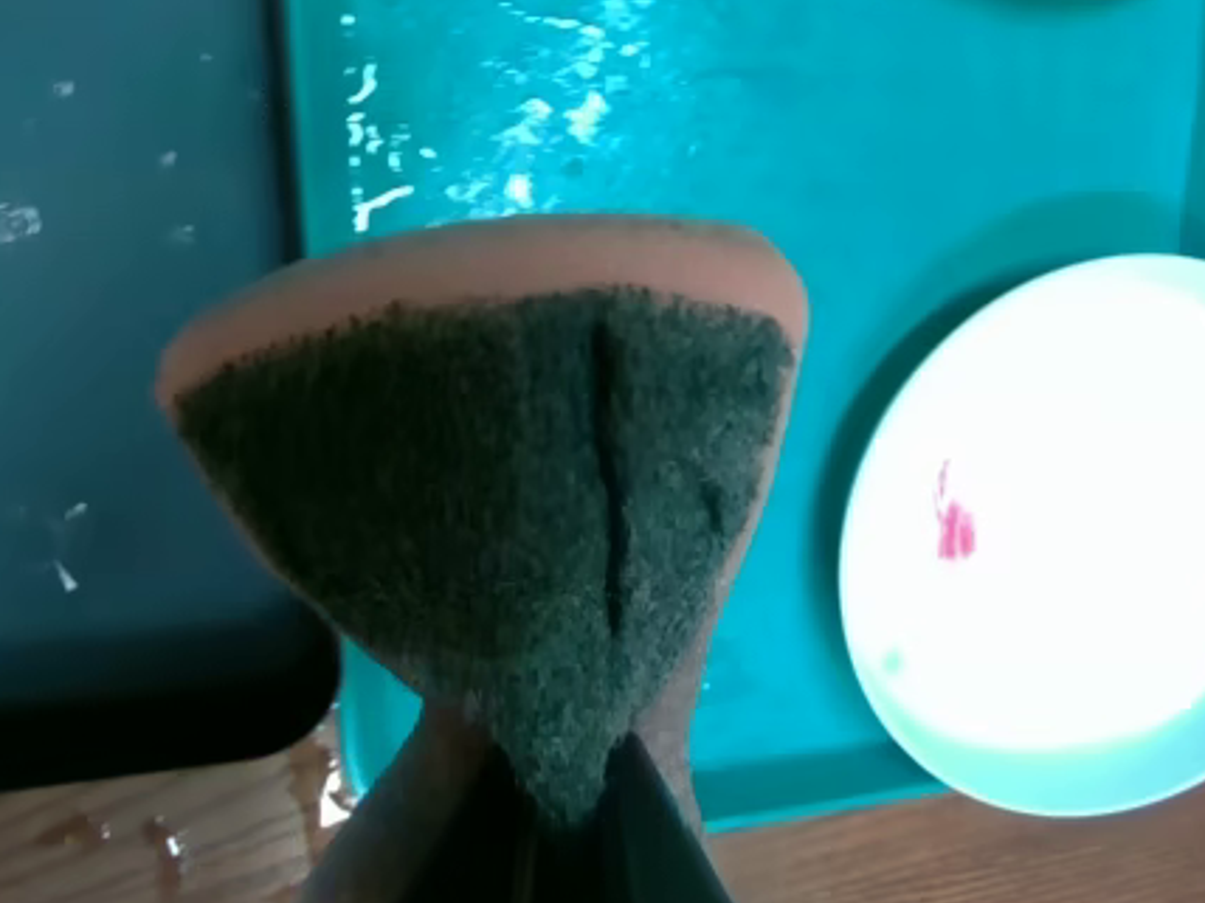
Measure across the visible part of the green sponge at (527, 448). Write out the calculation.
Real size ~ 4.1 cm
Opposite edges: (355, 637), (666, 297)
Size in pixels = sqrt((666 - 355)**2 + (637 - 297)**2) = 461 px
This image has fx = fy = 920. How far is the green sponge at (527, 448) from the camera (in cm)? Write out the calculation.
Depth = focal length * real size / size in pixels = 920 * 4.1 / 461 = 8.2 cm
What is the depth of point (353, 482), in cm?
7.9
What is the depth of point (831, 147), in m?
0.272
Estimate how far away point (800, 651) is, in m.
0.306
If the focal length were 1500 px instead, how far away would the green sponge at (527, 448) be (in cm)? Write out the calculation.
Depth = focal length * real size / size in pixels = 1500 * 4.1 / 461 = 13.3 cm
